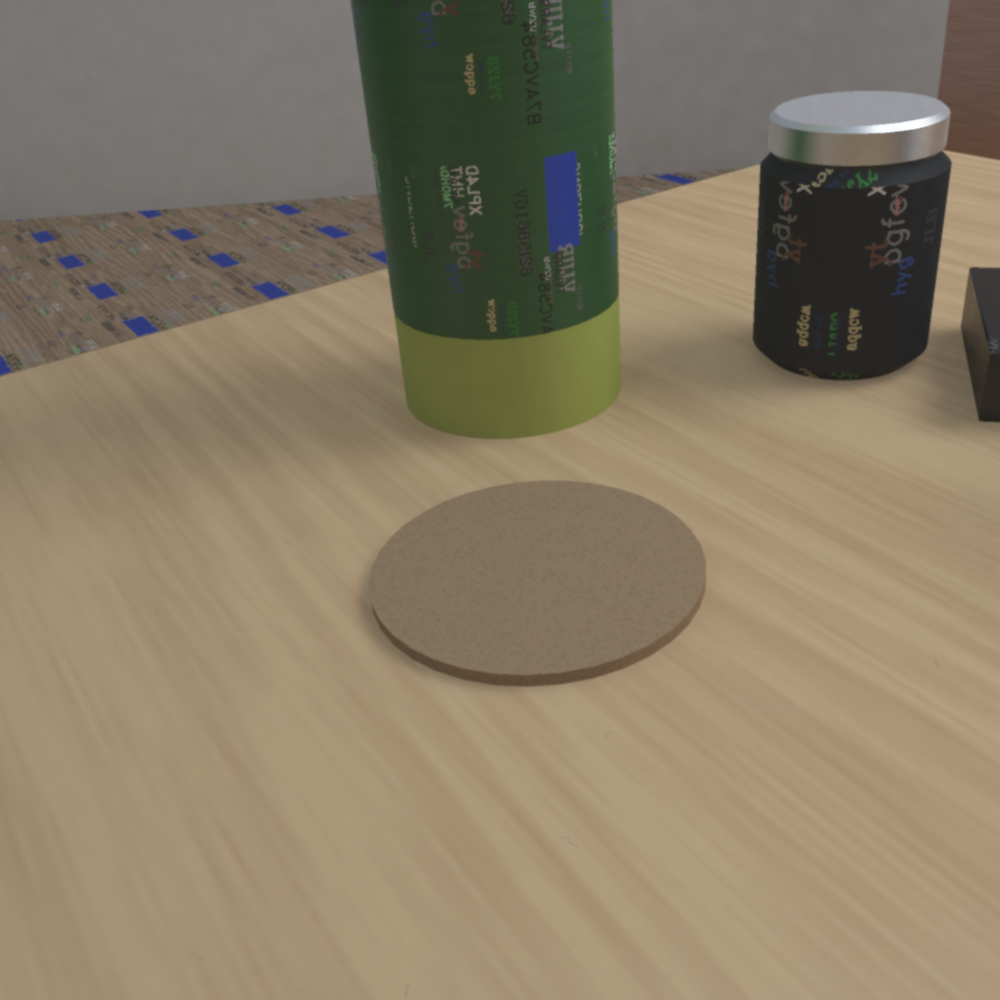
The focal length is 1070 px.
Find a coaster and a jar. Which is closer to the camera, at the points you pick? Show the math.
Coaster: at (538, 583), depth ≈ 31.4 cm
Jar: at (850, 232), depth ≈ 38.6 cm
Comparison: 31.4 < 38.6
Closer: coaster
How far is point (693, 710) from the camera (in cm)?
26.9
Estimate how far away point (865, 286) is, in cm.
39.5
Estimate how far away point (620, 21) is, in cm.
313.2
